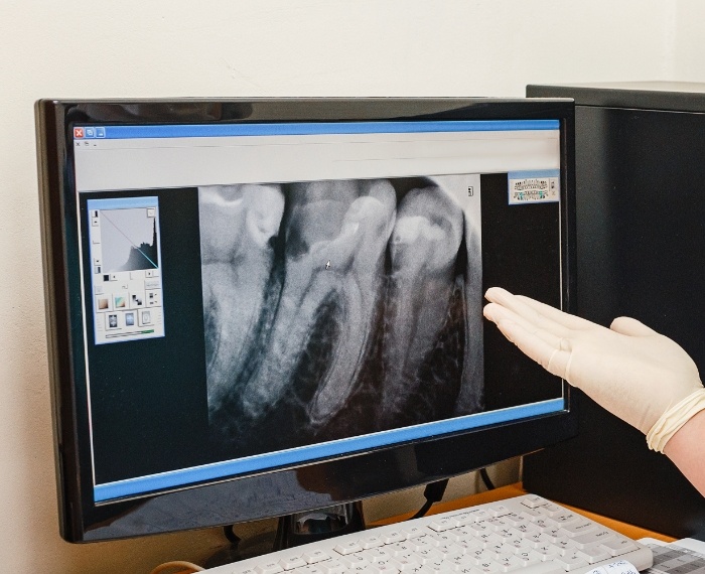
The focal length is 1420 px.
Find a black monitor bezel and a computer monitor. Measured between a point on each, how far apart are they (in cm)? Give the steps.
Black monitor bezel: at (317, 472), depth ≈ 118.3 cm
Computer monitor: at (294, 300), depth ≈ 116.5 cm
Gap in the image plane ≈ 14.5 cm
Depth gap = 118.3 - 116.5 = 1.8 cm
Straight-line distance = √(gap in the image plane² + depth gap²) = √(14.5² + 1.8²) = 14.6 cm
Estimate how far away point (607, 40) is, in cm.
164.0
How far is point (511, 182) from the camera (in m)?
1.263
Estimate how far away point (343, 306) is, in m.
1.190
